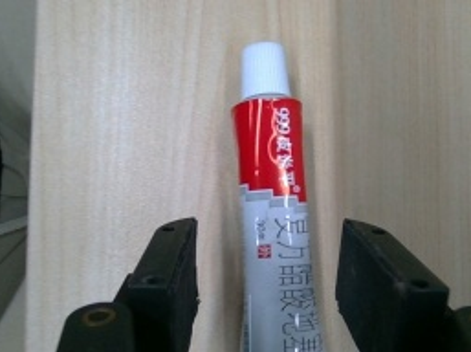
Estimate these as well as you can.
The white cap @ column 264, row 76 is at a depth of 11 centimeters.
